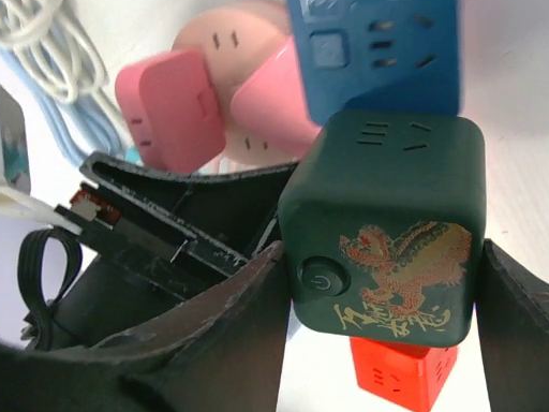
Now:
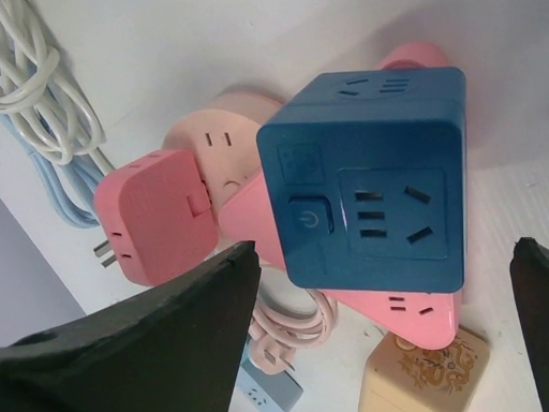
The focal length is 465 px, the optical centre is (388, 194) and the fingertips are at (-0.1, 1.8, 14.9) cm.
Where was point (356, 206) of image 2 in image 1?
[369, 36]
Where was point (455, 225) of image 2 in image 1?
[454, 52]
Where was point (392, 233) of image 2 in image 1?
[401, 61]
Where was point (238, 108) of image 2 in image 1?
[244, 9]
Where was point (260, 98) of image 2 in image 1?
[263, 3]
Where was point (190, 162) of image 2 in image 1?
[199, 63]
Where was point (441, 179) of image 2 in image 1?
[443, 3]
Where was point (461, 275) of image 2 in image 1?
[458, 102]
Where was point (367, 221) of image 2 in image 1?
[378, 51]
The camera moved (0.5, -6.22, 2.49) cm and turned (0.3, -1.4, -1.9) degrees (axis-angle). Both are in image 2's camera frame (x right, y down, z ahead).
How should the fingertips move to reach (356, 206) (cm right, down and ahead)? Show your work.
In image 1: (369, 36)
Lens distortion: small
With the camera's turn undone = (369, 36) rotated by (-0.3, 1.4, 1.9) degrees = (386, 38)
Disparity in y = 38 - 206 = -168 px
Pixels from centre = 38 - 194 = -156 px
Depth = (focal length * move down - pixels from centre * move ahead) / disparity = (465 * (-6.22) - (-156) * 2.49) / (-168) = (-2892.3 - (-388.44)) / (-168) = -2503.86 / (-168) = 14.9 cm
Right of the camera = (x - centre x) * depth / focal length = (356 - 388) * 14.9 / 465 = -1.0 cm
Down from the camera = (y - centre y) * depth / focal length = (206 - 194) * 14.9 / 465 = 0.4 cm
From the fingertips = (right, down, depth) - fingertips = (-1.0, 0.4, 14.9) - (-0.1, 1.8, 14.9) = (-0.9, -1.4, 0.0) cm
Would closing now pinch that exact spot? maybe
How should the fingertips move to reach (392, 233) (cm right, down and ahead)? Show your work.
In image 1: (401, 61)
Lens distortion: small
With the camera's turn undone = (401, 61) rotated by (-0.3, 1.4, 1.9) degrees = (417, 64)
Disparity in y = 64 - 233 = -169 px
Pixels from centre = 64 - 194 = -130 px
Depth = (focal length * move down - pixels from centre * move ahead) / disparity = (465 * (-6.22) - (-130) * 2.49) / (-169) = (-2892.3 - (-323.7)) / (-169) = -2568.6 / (-169) = 15.2 cm
Right of the camera = (x - centre x) * depth / focal length = (392 - 388) * 15.2 / 465 = 0.1 cm
Down from the camera = (y - centre y) * depth / focal length = (233 - 194) * 15.2 / 465 = 1.3 cm
From the fingertips = (right, down, depth) - fingertips = (0.1, 1.3, 15.2) - (-0.1, 1.8, 14.9) = (0.2, -0.5, 0.3) cm
Would closing now pinch that exact spot? maybe
